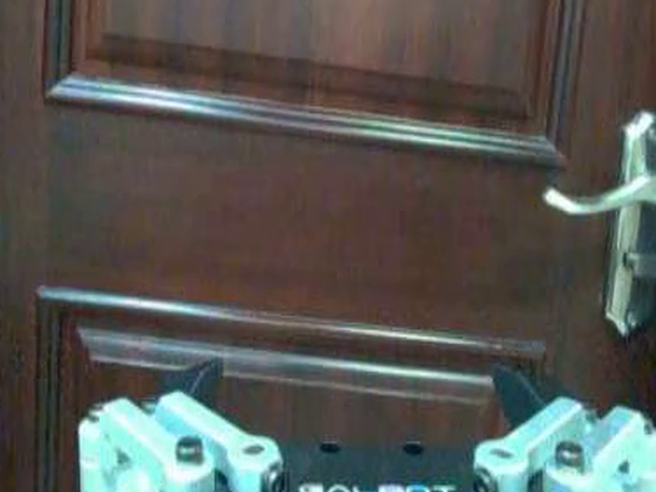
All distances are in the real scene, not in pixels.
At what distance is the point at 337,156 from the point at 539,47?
0.179 meters

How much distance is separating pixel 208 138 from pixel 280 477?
0.359 meters

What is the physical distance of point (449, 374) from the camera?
49.7cm

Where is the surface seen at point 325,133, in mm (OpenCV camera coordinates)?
(-3, -70, 464)

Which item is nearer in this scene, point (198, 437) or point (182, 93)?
point (198, 437)

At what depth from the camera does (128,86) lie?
45.4 centimetres

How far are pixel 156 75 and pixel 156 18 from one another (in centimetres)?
3.4

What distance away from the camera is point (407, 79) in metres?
0.461

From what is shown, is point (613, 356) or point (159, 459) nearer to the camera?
point (159, 459)

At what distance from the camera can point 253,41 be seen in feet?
1.483

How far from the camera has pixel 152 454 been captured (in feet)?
0.440

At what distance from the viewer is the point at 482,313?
490mm

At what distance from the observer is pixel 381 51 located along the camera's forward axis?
457 millimetres

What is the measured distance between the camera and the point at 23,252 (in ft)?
1.547

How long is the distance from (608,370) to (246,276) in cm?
31.7

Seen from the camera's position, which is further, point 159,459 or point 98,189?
point 98,189

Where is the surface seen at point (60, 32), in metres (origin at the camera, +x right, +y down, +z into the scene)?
(-0.214, -0.128, 0.446)

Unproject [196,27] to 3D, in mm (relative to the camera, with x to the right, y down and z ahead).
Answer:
(-106, -132, 449)

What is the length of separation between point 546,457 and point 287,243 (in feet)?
1.173

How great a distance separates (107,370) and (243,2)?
0.846 ft

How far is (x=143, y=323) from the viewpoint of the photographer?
48.4 cm
